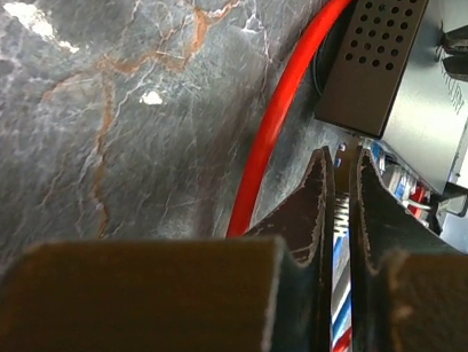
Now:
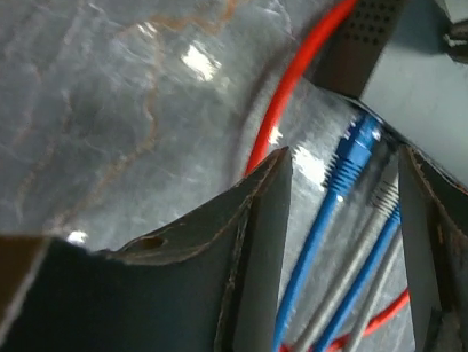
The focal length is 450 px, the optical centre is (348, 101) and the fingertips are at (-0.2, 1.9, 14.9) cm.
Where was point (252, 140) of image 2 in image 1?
[230, 199]
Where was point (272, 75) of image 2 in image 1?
[249, 111]
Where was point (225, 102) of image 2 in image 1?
[196, 160]
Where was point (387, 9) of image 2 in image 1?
[397, 27]
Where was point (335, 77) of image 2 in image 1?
[341, 109]
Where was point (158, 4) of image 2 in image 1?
[105, 39]
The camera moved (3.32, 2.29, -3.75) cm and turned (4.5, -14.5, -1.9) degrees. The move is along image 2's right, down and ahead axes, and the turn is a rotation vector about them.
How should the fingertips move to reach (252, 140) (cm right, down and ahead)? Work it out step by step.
In image 1: (230, 199)
Lens distortion: small
With the camera's turn undone = (230, 199) rotated by (-4.5, 14.5, 1.9) degrees = (342, 231)
Parallax in y = 231 − 140 = 91 px
Pixels from centre = 231 − 101 = 130 px
Depth = (focal length × move down − pixels from centre × move ahead) ÷ parallax = (450 × 2.29 − 130 × (-3.75)) ÷ 91 = (1030.5 − (-487.5)) ÷ 91 = 1518 ÷ 91 = 16.7 cm
Right of the camera = (x − centre x) × depth ÷ focal length = (252 − 348) × 16.7 ÷ 450 = -3.6 cm
Down from the camera = (y − centre y) × depth ÷ focal length = (140 − 101) × 16.7 ÷ 450 = 1.4 cm
From the fingertips = (right, down, depth) − fingertips = (-3.6, 1.4, 16.7) − (-0.2, 1.9, 14.9) = (-3.4, -0.5, 1.8) cm
Between the fingers? maybe
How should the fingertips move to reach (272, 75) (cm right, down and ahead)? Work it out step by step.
In image 1: (249, 111)
Lens distortion: small
With the camera's turn undone = (249, 111) rotated by (-4.5, 14.5, 1.9) degrees = (363, 145)
Parallax in x = 363 − 272 = 91 px
Pixels from centre = 363 − 348 = 15 px
Depth = (focal length × move right − pixels from centre × move ahead) ÷ parallax = (450 × 3.32 − 15 × (-3.75)) ÷ 91 = (1494 − (-56.25)) ÷ 91 = 1550.25 ÷ 91 = 17.0 cm
Right of the camera = (x − centre x) × depth ÷ focal length = (272 − 348) × 17.0 ÷ 450 = -2.9 cm
Down from the camera = (y − centre y) × depth ÷ focal length = (75 − 101) × 17.0 ÷ 450 = -1.0 cm
From the fingertips = (right, down, depth) − fingertips = (-2.9, -1.0, 17.0) − (-0.2, 1.9, 14.9) = (-2.7, -2.9, 2.1) cm
Between the fingers? no
